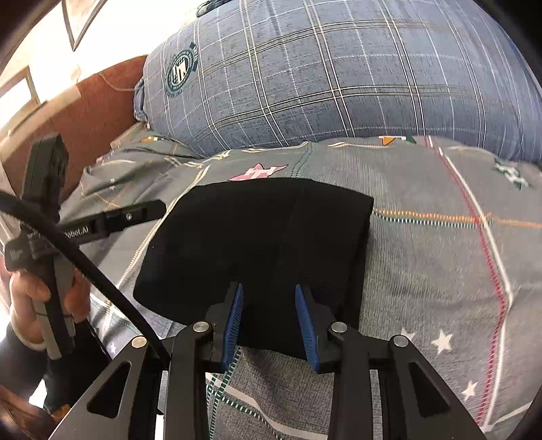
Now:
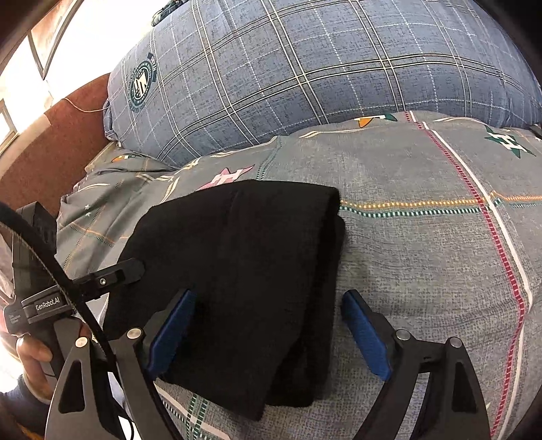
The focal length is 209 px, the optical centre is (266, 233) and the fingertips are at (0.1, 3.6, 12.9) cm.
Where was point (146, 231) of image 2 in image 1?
[186, 211]
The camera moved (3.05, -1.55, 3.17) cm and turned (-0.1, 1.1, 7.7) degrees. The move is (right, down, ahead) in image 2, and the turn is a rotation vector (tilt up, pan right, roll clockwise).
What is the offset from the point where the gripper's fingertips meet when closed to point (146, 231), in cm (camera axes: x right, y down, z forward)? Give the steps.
In image 1: (186, 211)
Lens distortion: too large to triangulate
Depth by eye ≈ 17.1 cm
Right of the camera ≈ -11.1 cm
Down from the camera ≈ -0.2 cm
From the fingertips = (right, down, depth) - fingertips = (-11.1, -0.2, 17.1) - (0.1, 3.6, 12.9) = (-11.2, -3.8, 4.2) cm
Between the fingers? no
